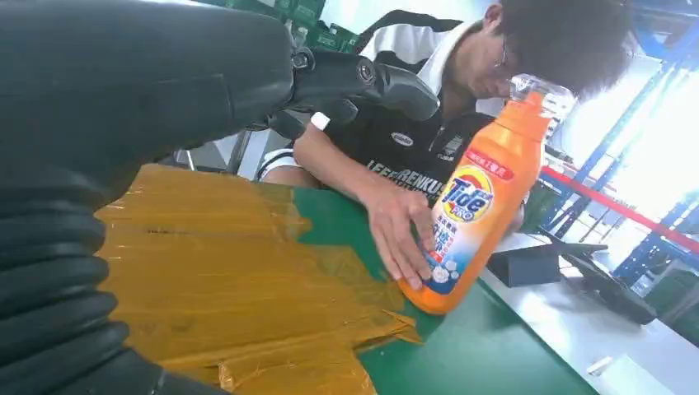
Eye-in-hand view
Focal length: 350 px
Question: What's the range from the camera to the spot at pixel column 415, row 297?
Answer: 39.8 cm.

